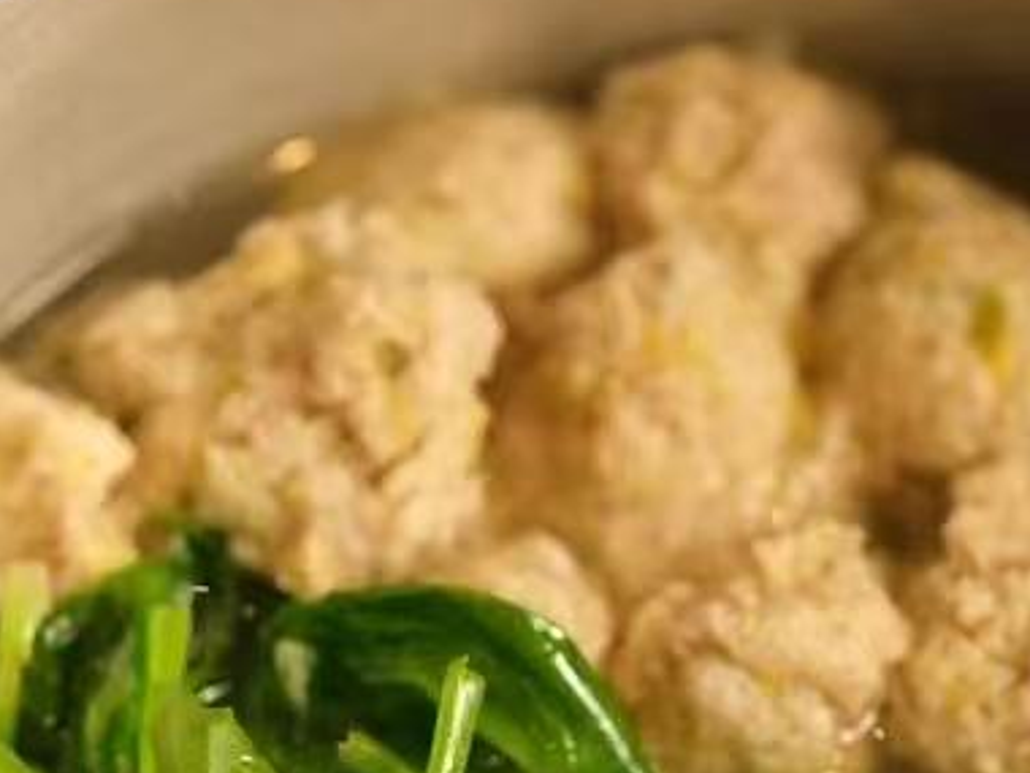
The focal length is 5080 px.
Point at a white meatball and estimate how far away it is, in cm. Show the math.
Location: (304, 397)
Edges: (63, 321), (481, 451)
Size in the image = √((481 - 63)² + (451 - 321)²) = 438 px
Physical size ≈ 5.2 cm
Distance from the camera = focal length · physical size / size in the image = 5080 · 5.2 / 438 = 60.3 cm
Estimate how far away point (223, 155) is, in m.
0.65
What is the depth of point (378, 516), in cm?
59.6
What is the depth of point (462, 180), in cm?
62.8
